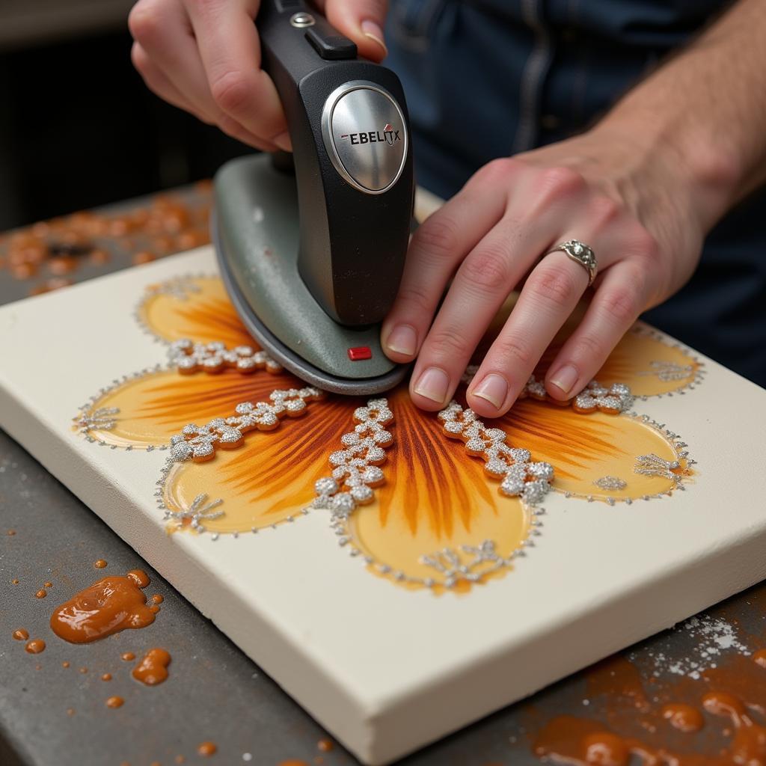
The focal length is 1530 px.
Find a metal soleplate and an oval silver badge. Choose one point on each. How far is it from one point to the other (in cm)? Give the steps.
Metal soleplate: at (282, 288), depth ≈ 63.0 cm
Oval silver badge: at (365, 135), depth ≈ 57.4 cm
Gap across the image ≈ 6.4 cm
Depth gap = 63.0 - 57.4 = 5.6 cm
Total distance = sqrt(gap across the image^2 + depth gap^2) = sqrt(6.4^2 + 5.6^2) = 8.5 cm
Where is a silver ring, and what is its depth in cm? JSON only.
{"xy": [579, 256], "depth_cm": 62.1}
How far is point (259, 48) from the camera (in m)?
0.613
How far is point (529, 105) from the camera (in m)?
0.778
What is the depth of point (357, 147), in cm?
57.3
